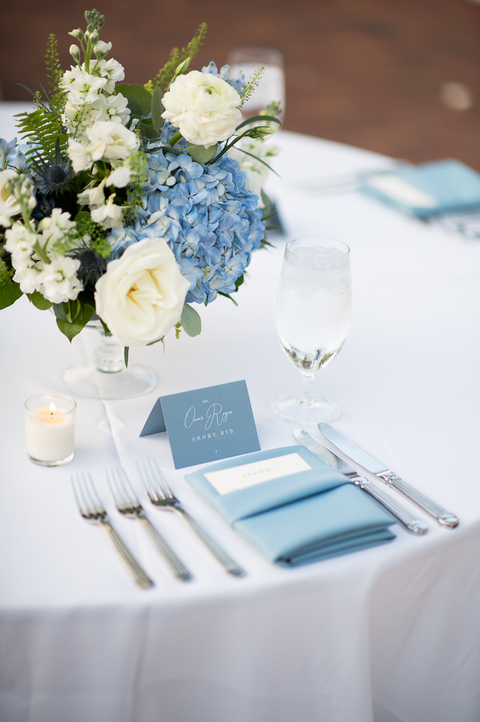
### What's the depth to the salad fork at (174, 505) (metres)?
1.008 meters

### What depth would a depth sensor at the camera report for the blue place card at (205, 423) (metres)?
1.093 meters

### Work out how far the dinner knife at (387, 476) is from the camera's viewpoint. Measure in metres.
1.066 meters

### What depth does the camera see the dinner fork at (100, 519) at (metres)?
0.990 meters

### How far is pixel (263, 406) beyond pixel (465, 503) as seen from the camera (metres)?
0.158 meters

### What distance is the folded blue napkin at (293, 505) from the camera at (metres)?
0.994 meters

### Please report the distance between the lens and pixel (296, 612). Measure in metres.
0.941 meters

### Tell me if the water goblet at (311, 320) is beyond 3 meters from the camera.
no

